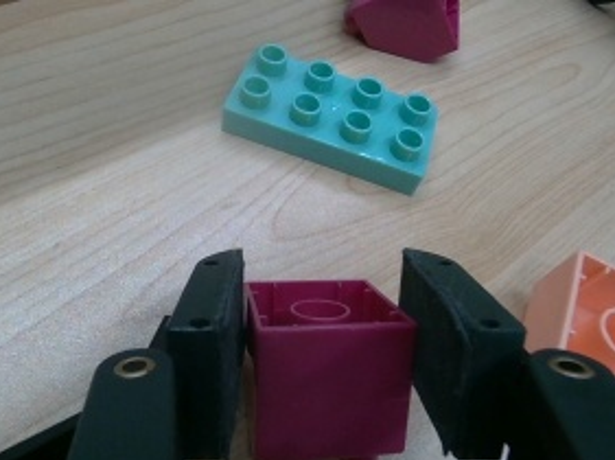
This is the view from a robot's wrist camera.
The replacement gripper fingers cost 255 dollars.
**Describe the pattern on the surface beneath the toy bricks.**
light wood grain

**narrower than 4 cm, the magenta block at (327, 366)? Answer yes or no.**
yes

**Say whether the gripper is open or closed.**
closed around a block

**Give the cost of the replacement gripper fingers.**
255 dollars

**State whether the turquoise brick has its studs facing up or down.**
facing up

